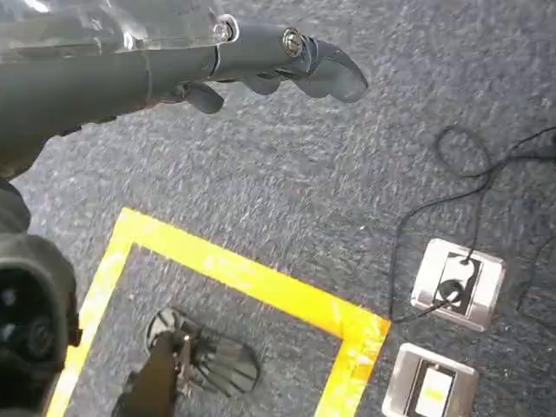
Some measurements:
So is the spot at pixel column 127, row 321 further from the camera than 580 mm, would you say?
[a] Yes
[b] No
a

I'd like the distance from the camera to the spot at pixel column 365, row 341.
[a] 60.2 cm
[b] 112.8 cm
a

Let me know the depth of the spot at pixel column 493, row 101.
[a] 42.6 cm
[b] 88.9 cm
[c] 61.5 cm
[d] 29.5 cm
c

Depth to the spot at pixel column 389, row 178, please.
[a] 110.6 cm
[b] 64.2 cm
b

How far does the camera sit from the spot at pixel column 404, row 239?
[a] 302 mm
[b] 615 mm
b

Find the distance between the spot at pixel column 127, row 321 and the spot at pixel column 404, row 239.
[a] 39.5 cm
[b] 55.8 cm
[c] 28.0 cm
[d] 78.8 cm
b

